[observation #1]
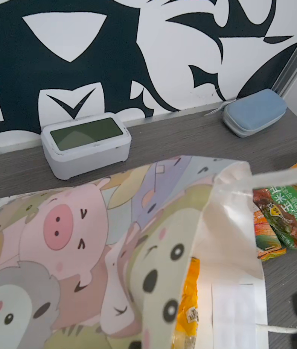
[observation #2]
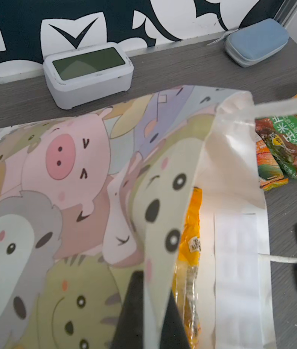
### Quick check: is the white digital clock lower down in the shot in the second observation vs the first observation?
no

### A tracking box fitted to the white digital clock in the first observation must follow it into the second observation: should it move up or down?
up

